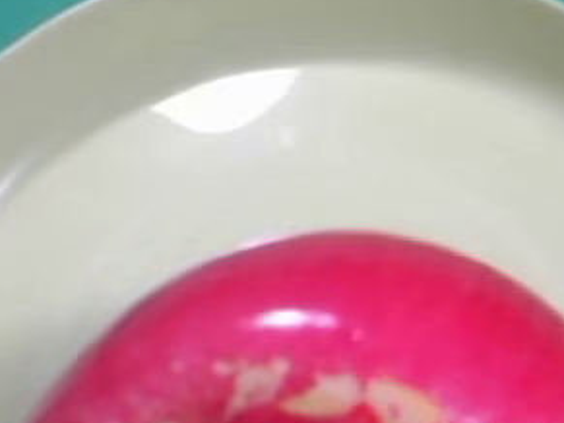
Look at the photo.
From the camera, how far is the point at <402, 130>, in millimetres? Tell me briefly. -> Maybe 204 mm.
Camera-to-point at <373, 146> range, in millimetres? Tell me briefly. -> 203 mm.
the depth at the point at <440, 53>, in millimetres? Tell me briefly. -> 205 mm from the camera.
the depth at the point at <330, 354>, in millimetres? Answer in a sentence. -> I'd estimate 84 mm.
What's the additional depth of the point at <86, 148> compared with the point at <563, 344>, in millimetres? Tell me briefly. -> Looks like 118 mm.
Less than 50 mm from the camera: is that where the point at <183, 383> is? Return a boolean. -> False
